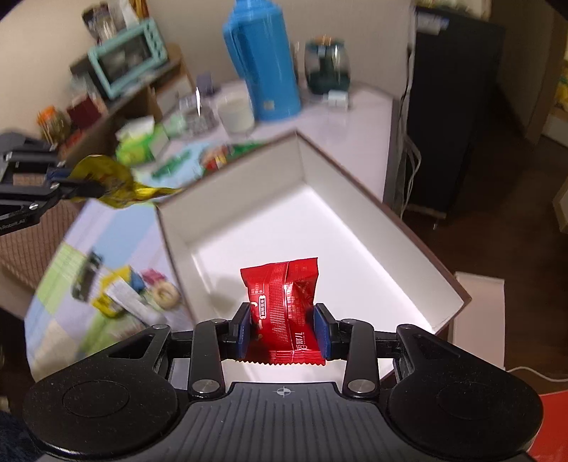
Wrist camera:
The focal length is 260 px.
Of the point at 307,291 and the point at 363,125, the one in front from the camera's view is the point at 307,291.
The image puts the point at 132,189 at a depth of 8 inches.
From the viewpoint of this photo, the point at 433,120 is 30 inches away.
